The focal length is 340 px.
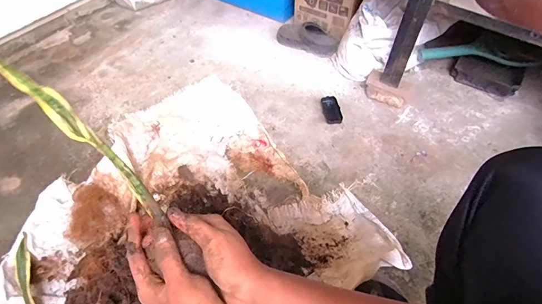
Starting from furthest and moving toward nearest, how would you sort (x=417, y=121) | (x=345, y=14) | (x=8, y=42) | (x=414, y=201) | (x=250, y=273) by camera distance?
1. (x=8, y=42)
2. (x=345, y=14)
3. (x=417, y=121)
4. (x=414, y=201)
5. (x=250, y=273)

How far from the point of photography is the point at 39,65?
1270 millimetres

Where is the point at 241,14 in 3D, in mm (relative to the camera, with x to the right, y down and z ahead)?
(-126, -579, 1407)

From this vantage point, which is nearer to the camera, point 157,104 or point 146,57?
point 157,104

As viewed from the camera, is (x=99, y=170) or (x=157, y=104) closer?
(x=99, y=170)

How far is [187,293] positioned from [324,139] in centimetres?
72.4

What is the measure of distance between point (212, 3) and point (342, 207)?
43.47 inches

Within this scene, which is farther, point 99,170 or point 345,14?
point 345,14

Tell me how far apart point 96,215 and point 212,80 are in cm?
56.2

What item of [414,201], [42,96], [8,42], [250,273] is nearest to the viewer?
[42,96]

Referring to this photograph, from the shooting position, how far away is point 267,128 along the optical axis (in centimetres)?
102.5

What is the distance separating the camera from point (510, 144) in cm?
95.9

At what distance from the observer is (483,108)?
103.2 centimetres

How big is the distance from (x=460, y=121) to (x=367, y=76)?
306 millimetres

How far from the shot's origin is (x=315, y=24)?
4.049ft

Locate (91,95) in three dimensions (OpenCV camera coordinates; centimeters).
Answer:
(-62.2, -19.8, 115.3)

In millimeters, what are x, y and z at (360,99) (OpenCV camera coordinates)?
(284, -168, 1080)

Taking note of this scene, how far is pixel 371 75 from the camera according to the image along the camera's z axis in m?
1.095

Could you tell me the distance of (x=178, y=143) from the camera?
99.2 centimetres

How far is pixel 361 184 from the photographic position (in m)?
0.895

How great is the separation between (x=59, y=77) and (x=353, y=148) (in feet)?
3.562

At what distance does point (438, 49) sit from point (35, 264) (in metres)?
1.286

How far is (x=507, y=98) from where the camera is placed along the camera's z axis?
1.034 metres
